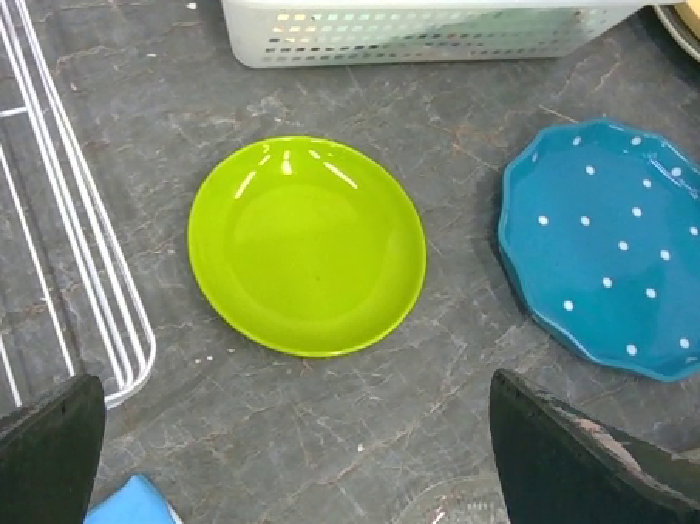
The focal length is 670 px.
Question: Which side of the image, right or left, is farther from the blue dotted scalloped plate seen at (x=621, y=232)?
Answer: left

Question: If an object at the centre and the blue dotted scalloped plate seen at (x=621, y=232) were listed from left to right, would the blue dotted scalloped plate seen at (x=621, y=232) be listed after or before the centre object?
Answer: after

